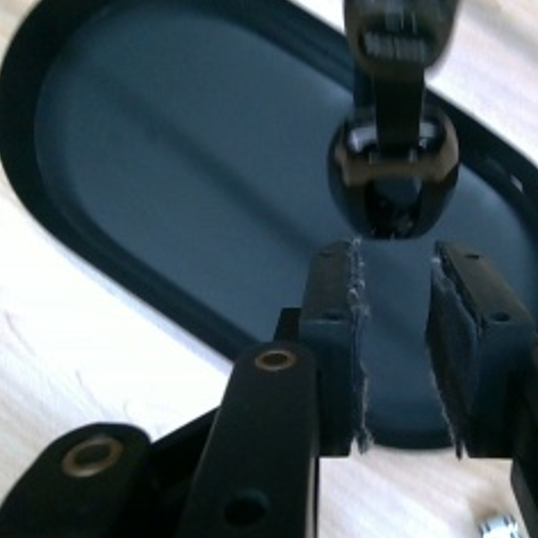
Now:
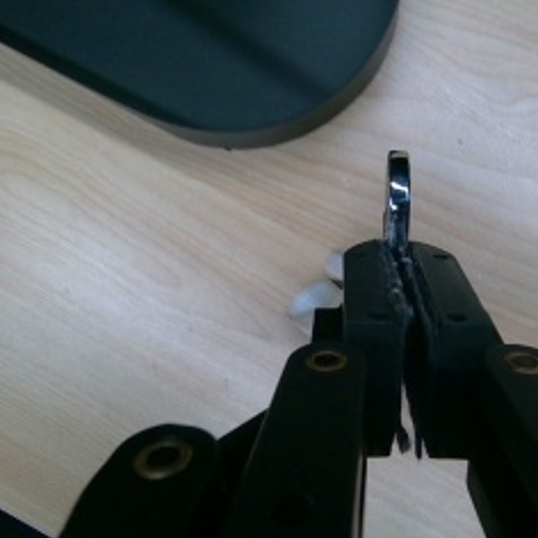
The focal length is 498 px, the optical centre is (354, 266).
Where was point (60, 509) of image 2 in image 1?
out of view
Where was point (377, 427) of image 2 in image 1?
on the gripper
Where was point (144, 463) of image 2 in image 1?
on the gripper
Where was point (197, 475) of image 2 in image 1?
on the gripper
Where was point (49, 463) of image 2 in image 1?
out of view
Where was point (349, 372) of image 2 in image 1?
on the gripper
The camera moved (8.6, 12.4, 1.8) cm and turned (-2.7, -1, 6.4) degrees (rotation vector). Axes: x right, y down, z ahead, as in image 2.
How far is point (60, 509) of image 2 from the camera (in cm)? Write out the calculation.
In image 1: out of view, so can't triangulate
Estimated depth: about 23.4 cm
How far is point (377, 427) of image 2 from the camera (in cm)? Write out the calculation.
In image 1: it moves with the camera, so can't triangulate
Estimated depth: about 8.0 cm
